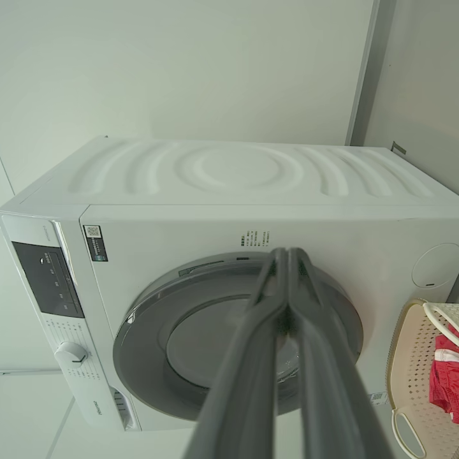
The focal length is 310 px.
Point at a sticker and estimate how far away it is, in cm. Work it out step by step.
Location: (96, 246)
Edges: (91, 225), (100, 260)
Apparent size = sqrt((100 - 91)^2 + (260 - 225)^2) = 36 px
Actual size ≈ 5.8 cm
Depth = focal length * actual size / apparent size = 310 * 5.8 / 36 = 49.9 cm
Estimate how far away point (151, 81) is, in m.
0.902
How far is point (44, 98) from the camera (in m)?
0.955
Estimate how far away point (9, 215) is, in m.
0.453
